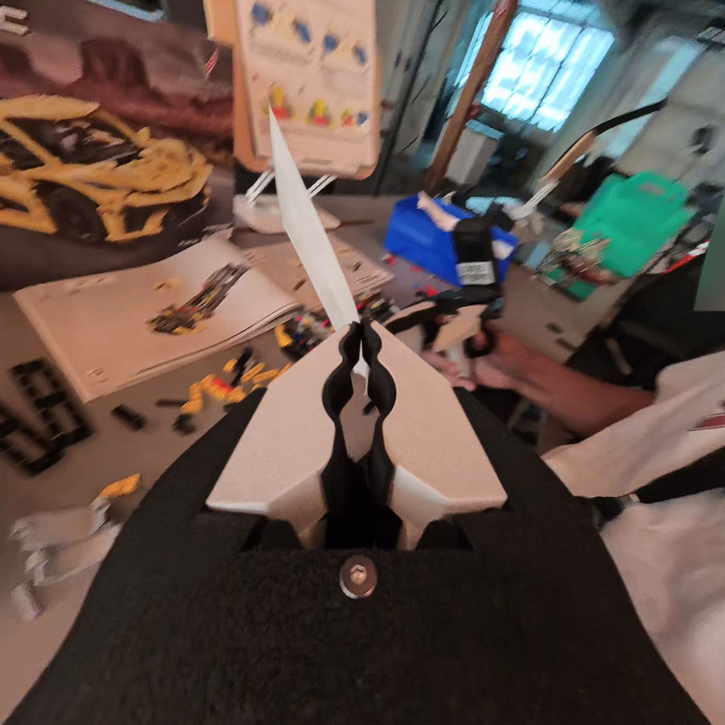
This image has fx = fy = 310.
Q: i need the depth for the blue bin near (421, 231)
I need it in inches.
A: ~26.6 inches
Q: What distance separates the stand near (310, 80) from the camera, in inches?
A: ~21.1 inches
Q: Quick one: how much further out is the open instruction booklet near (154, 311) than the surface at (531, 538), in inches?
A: ~13.2 inches
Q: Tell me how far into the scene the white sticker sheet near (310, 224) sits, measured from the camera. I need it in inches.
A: ~5.5 inches
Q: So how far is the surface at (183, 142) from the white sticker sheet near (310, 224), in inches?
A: ~15.9 inches
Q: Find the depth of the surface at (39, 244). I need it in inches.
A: ~13.7 inches
